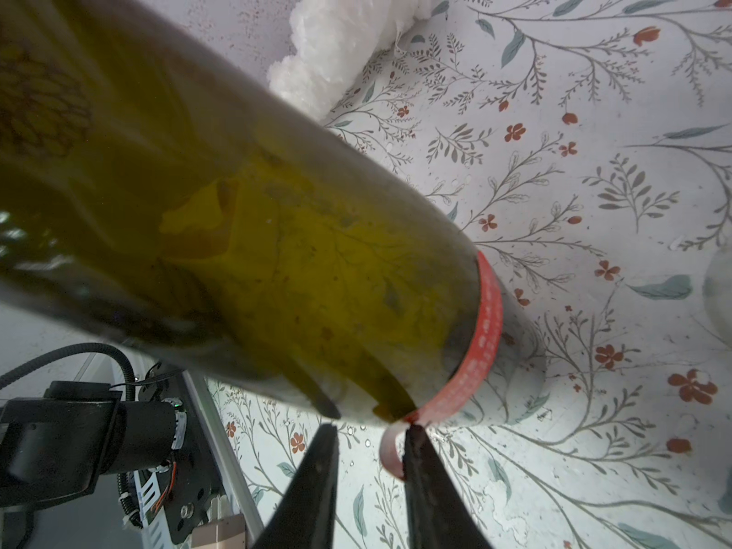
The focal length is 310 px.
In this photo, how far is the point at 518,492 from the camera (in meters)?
0.186

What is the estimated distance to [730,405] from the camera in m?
0.151

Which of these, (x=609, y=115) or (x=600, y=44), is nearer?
(x=609, y=115)

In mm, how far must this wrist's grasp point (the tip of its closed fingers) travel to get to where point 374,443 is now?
163

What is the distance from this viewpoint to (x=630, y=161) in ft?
0.677

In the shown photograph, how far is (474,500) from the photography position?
196 mm

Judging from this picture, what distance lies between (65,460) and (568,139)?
1.533ft

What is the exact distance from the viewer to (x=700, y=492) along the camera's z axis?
148mm

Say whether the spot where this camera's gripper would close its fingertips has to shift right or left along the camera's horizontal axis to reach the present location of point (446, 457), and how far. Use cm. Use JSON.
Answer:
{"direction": "right", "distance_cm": 5.3}

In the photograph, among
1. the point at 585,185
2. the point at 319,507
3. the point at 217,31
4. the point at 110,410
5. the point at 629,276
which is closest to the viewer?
the point at 319,507

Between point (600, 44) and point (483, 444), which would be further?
point (600, 44)

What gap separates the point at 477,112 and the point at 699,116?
0.151 m

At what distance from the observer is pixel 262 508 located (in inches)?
10.92

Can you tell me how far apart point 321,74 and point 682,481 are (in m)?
0.368

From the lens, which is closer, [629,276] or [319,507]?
[319,507]

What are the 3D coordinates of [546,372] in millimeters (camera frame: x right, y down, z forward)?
(116, 58, 195)

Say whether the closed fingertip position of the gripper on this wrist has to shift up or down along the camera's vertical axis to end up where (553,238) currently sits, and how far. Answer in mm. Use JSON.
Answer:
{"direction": "up", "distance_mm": 73}

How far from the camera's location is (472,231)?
25.2cm

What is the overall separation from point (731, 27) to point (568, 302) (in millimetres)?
205

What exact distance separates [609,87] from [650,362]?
0.190 meters

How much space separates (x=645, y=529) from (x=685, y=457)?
0.039 meters

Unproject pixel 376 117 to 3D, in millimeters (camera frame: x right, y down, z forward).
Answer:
(12, -173, 359)

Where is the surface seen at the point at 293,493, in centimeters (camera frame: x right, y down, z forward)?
(-1.6, 4.5, 6.8)

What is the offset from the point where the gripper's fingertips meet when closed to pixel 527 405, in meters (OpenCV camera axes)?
(0.096, 0.025, 0.091)

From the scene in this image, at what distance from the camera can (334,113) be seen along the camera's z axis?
405 millimetres

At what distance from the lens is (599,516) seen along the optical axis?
16.4cm

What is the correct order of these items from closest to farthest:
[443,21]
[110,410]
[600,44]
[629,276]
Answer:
1. [629,276]
2. [600,44]
3. [110,410]
4. [443,21]
